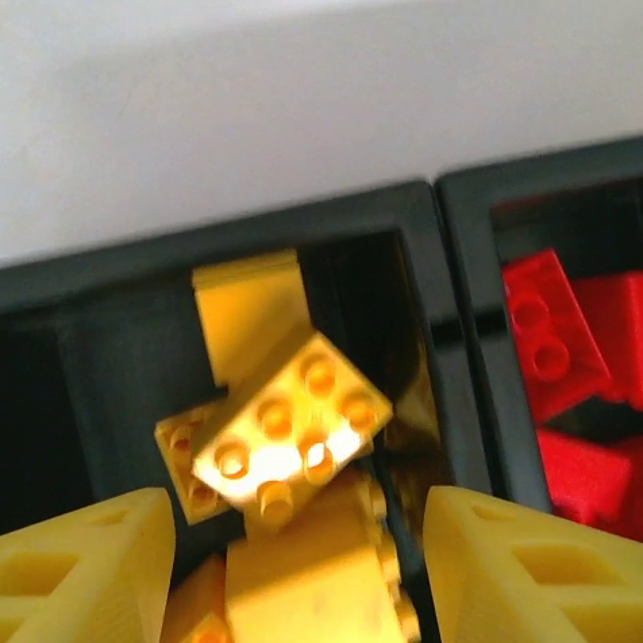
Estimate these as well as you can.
When swapping the yellow lego at (303, 416) and the yellow brick at (200, 501), which object travels toward the right of the frame: the yellow lego at (303, 416) or the yellow brick at (200, 501)? -> the yellow brick
In a swap of the yellow lego at (303, 416) and the yellow brick at (200, 501), is the yellow brick at (200, 501)'s trip across the image toward the left or right? -> right
